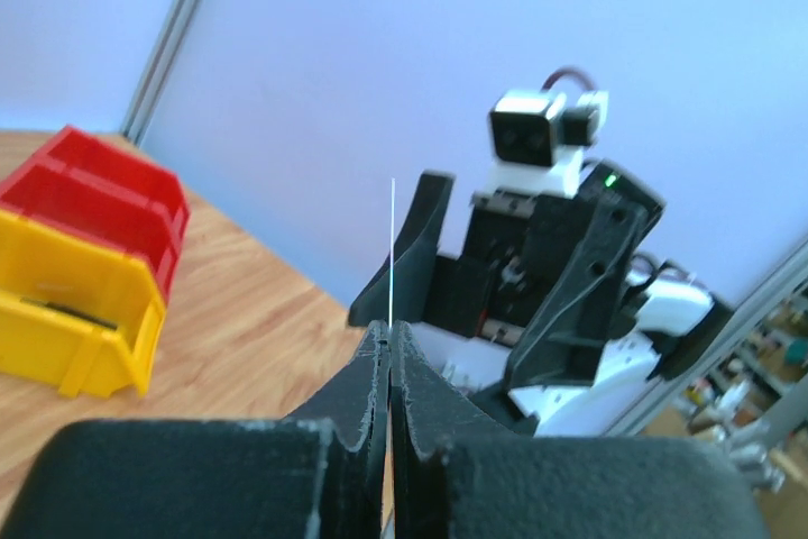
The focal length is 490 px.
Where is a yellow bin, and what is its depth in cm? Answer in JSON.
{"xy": [36, 320], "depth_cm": 35.9}
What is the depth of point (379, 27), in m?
0.755
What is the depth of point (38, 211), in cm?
52.9
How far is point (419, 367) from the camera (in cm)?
10.5
